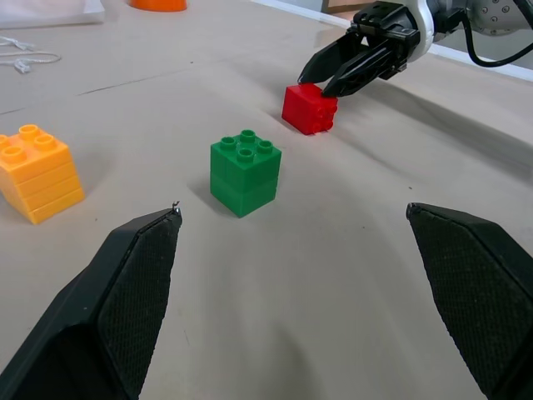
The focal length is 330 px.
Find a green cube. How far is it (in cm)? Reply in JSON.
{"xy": [244, 174], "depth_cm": 18.2}
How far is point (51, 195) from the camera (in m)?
0.180
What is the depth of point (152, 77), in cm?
35.2
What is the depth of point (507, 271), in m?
0.062
